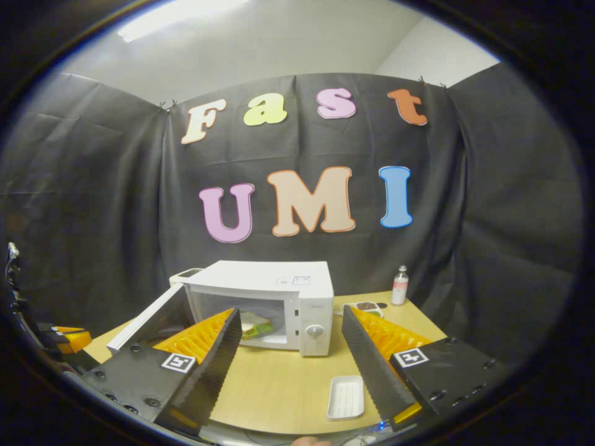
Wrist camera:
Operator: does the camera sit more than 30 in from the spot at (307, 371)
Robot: no
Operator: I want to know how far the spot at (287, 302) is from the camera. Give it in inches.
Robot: around 17.9 in
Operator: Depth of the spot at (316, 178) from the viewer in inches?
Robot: around 33.2 in
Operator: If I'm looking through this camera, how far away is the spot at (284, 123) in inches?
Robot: around 33.3 in
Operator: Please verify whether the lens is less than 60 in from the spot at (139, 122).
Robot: yes
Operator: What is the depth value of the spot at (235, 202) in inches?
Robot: around 34.6 in
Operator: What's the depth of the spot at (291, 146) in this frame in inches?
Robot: around 33.4 in
